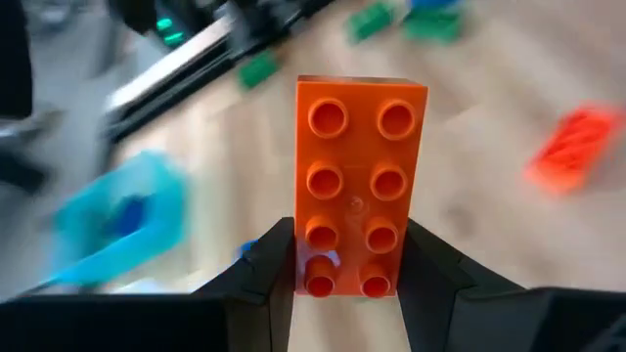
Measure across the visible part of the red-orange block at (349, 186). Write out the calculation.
Actual size ≈ 3.0 cm
Endpoints: (296, 185), (412, 189)
Size in the image = √((412 − 296)² + (189 − 185)²) = 116 px
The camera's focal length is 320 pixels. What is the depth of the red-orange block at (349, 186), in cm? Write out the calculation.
Distance = focal length × actual size ÷ size in the image = 320 × 3.0 ÷ 116 = 8.3 cm
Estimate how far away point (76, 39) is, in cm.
395.1
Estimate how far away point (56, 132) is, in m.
2.901
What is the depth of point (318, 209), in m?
0.085
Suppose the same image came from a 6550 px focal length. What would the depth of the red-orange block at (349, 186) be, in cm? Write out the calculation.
Distance = focal length × actual size ÷ size in the image = 6550 × 3.0 ÷ 116 = 169.4 cm
